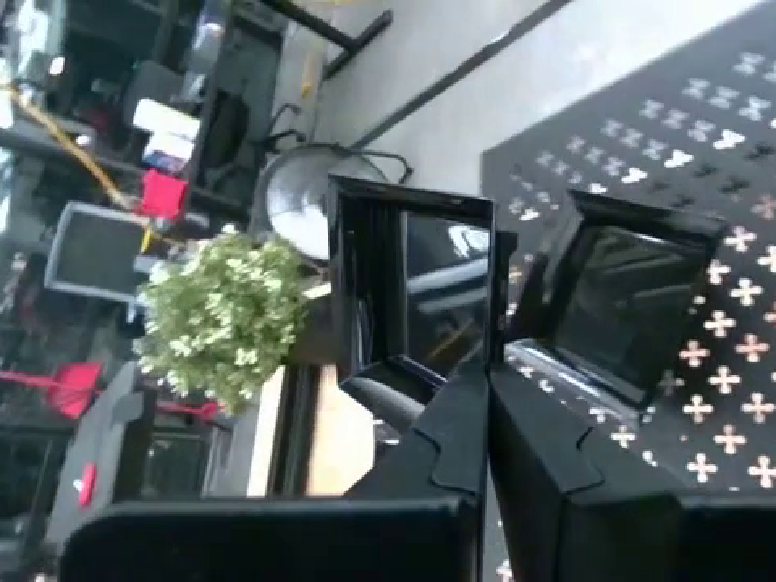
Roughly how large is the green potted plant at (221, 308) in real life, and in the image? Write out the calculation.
True size ~ 16.6 cm
Endpoints: (172, 388), (262, 244)
Apparent size = sqrt((262 - 172)**2 + (388 - 244)**2) = 170 px
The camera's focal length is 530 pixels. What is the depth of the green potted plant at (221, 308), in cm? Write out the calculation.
Distance = focal length * true size / apparent size = 530 * 16.6 / 170 = 51.8 cm
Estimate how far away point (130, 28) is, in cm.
337.8
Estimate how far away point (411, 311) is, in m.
0.14
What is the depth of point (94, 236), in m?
2.71
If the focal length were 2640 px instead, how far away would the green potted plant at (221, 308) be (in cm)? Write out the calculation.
Distance = focal length * true size / apparent size = 2640 * 16.6 / 170 = 257.8 cm
